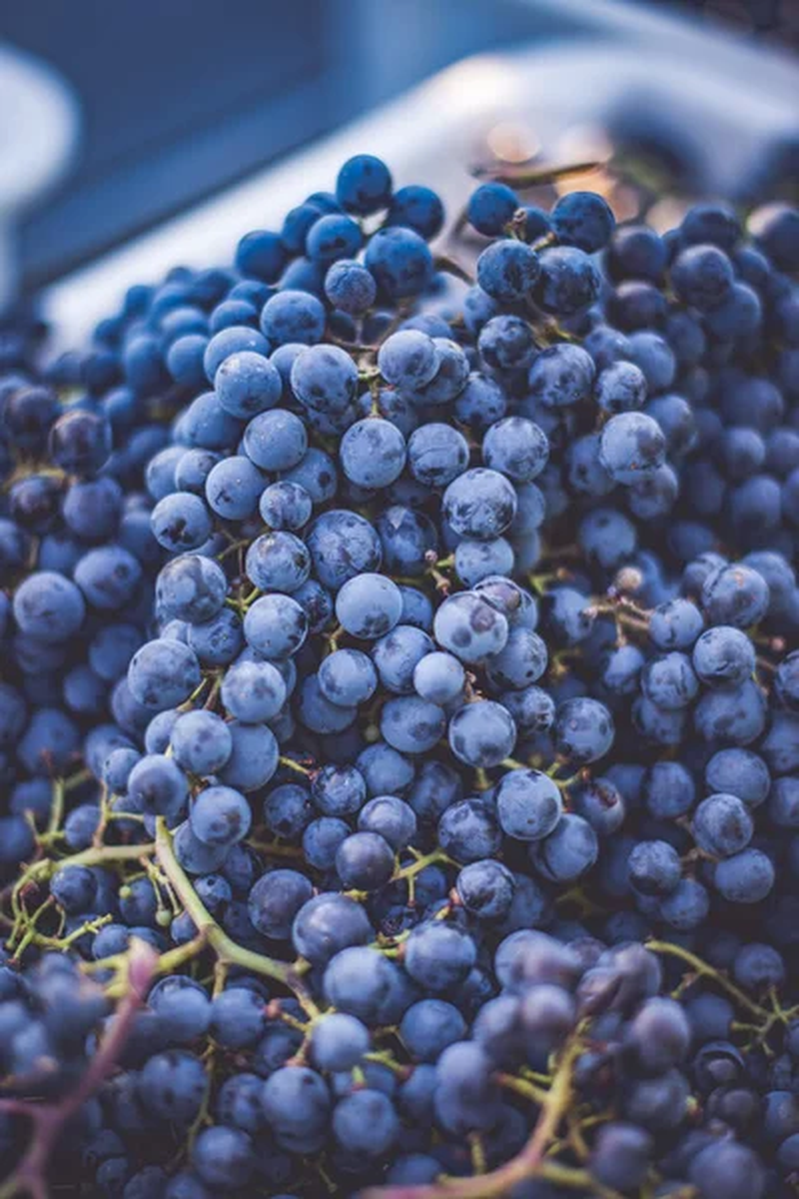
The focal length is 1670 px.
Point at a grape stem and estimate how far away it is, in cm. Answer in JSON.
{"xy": [216, 934], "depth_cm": 31.6}
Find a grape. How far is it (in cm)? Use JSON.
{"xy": [278, 902], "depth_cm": 31.8}
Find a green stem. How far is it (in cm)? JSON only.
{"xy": [520, 1160], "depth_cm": 27.9}
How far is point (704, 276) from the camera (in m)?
0.380
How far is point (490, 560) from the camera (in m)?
0.334
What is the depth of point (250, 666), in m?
0.319
